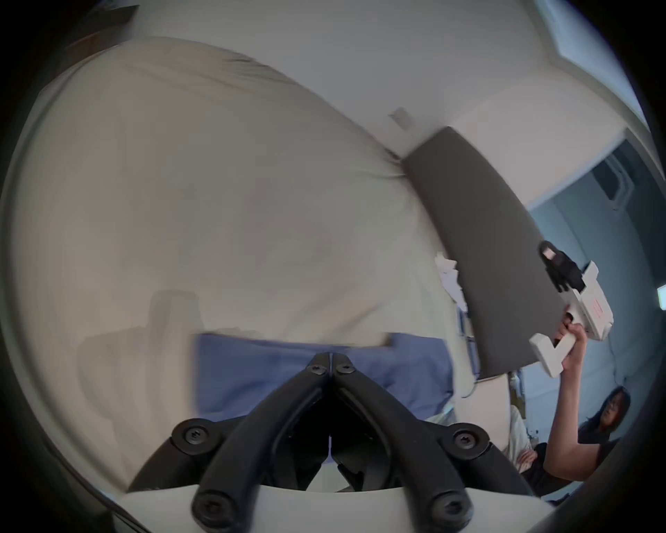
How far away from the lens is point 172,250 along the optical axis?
0.175m

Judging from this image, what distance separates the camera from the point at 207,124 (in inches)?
10.69

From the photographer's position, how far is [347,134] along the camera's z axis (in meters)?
0.775

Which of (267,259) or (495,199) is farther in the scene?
(495,199)

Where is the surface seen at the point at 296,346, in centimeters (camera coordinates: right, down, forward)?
(-4.5, 9.6, 22.7)

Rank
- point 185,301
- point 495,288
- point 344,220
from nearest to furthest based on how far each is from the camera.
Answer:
point 185,301 → point 344,220 → point 495,288

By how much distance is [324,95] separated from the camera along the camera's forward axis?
0.876 metres

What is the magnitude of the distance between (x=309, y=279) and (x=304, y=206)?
0.480ft

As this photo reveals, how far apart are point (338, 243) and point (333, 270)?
6.4 centimetres

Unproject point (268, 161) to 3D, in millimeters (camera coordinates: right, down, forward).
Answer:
(-128, -208, 340)

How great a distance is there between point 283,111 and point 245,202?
1.508 feet

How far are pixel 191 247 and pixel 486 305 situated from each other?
1.031m

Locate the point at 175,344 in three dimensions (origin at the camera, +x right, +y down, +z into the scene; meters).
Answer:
(-0.154, 0.076, 0.143)

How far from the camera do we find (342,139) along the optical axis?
68.6 cm

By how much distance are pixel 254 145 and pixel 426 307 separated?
581mm

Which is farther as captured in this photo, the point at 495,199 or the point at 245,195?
the point at 495,199

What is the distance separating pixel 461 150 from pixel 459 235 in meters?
0.605

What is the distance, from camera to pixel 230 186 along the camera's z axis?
261mm

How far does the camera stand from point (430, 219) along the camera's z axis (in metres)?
1.032

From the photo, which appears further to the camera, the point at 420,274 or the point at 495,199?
the point at 495,199

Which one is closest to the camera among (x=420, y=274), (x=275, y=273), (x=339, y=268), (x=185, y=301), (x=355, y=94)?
(x=185, y=301)

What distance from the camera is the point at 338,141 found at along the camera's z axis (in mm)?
642

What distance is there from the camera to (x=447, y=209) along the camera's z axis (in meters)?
0.984
